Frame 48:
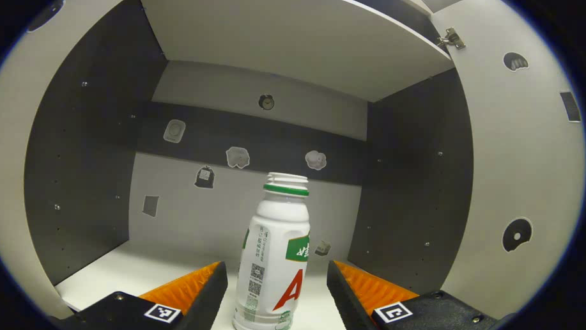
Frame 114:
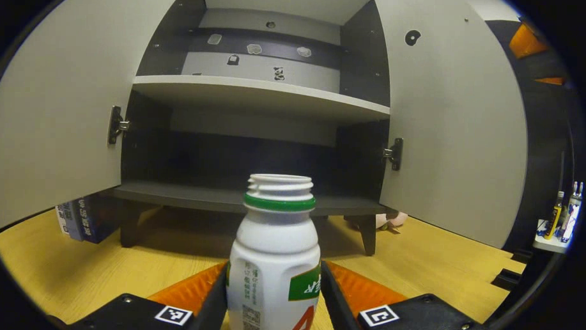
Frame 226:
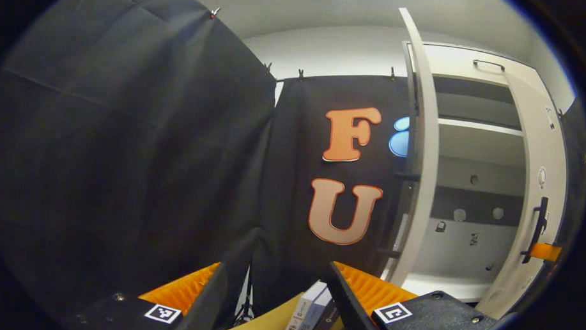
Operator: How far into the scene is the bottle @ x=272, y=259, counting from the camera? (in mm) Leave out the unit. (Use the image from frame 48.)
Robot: 134
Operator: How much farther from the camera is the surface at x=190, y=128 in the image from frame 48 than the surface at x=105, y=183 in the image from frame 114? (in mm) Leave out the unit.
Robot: 133
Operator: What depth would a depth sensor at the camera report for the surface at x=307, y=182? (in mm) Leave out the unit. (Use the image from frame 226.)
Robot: 987
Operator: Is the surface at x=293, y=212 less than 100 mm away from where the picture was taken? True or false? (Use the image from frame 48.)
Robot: False
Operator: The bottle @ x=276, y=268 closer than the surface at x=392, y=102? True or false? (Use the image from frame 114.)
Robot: True
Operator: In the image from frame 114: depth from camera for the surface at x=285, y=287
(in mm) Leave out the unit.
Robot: 87
